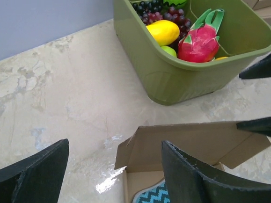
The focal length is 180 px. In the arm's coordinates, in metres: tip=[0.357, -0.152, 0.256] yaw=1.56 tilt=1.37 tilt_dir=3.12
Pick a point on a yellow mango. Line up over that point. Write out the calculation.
Yellow mango: at (163, 32)
Where the gripper would land: (110, 188)
Error right in the picture ≈ 0.109 m
Error up in the picture ≈ 0.329 m
Picture right, in the arm's axes = (cos(yaw), sin(yaw)) = (cos(1.56), sin(1.56)) = (0.011, 1.000)
Picture up, in the arm's axes = (-sin(yaw), cos(yaw)) = (-1.000, 0.011)
Move = error right × picture right + error up × picture up = 0.109 × (0.011, 1.000) + 0.329 × (-1.000, 0.011) = (-0.328, 0.113) m
Goal = tip + move = (0.357, -0.152) + (-0.328, 0.113) = (0.029, -0.039) m
Distance to move = √((-0.328)² + 0.113²) = 0.347 m
Lined up before the move (within 0.02 m)? 0.347 ≥ 0.02, so no
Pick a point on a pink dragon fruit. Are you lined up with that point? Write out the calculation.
Pink dragon fruit: at (200, 42)
Where the gripper would land: (110, 188)
Error right in the picture ≈ 0.198 m
Error up in the picture ≈ 0.306 m
Picture right, in the arm's axes = (cos(yaw), sin(yaw)) = (cos(1.56), sin(1.56)) = (0.011, 1.000)
Picture up, in the arm's axes = (-sin(yaw), cos(yaw)) = (-1.000, 0.011)
Move = error right × picture right + error up × picture up = 0.198 × (0.011, 1.000) + 0.306 × (-1.000, 0.011) = (-0.304, 0.201) m
Goal = tip + move = (0.357, -0.152) + (-0.304, 0.201) = (0.053, 0.049) m
Distance to move = √((-0.304)² + 0.201²) = 0.364 m
Lined up (within 0.02 m)? 0.364 ≥ 0.02, so no
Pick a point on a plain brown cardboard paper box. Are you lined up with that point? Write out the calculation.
Plain brown cardboard paper box: at (182, 142)
Where the gripper would land: (110, 188)
Error right in the picture ≈ 0.103 m
Error up in the picture ≈ 0.047 m
Picture right, in the arm's axes = (cos(yaw), sin(yaw)) = (cos(1.56), sin(1.56)) = (0.011, 1.000)
Picture up, in the arm's axes = (-sin(yaw), cos(yaw)) = (-1.000, 0.011)
Move = error right × picture right + error up × picture up = 0.103 × (0.011, 1.000) + 0.047 × (-1.000, 0.011) = (-0.046, 0.104) m
Goal = tip + move = (0.357, -0.152) + (-0.046, 0.104) = (0.311, -0.048) m
Distance to move = √((-0.046)² + 0.104²) = 0.114 m
Lined up (within 0.02 m)? 0.114 ≥ 0.02, so no
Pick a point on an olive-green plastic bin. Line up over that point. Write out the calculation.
Olive-green plastic bin: at (177, 84)
Where the gripper would land: (110, 188)
Error right in the picture ≈ 0.125 m
Error up in the picture ≈ 0.182 m
Picture right, in the arm's axes = (cos(yaw), sin(yaw)) = (cos(1.56), sin(1.56)) = (0.011, 1.000)
Picture up, in the arm's axes = (-sin(yaw), cos(yaw)) = (-1.000, 0.011)
Move = error right × picture right + error up × picture up = 0.125 × (0.011, 1.000) + 0.182 × (-1.000, 0.011) = (-0.181, 0.127) m
Goal = tip + move = (0.357, -0.152) + (-0.181, 0.127) = (0.176, -0.025) m
Distance to move = √((-0.181)² + 0.127²) = 0.221 m
Lined up before the move (within 0.02 m)? 0.221 ≥ 0.02, so no
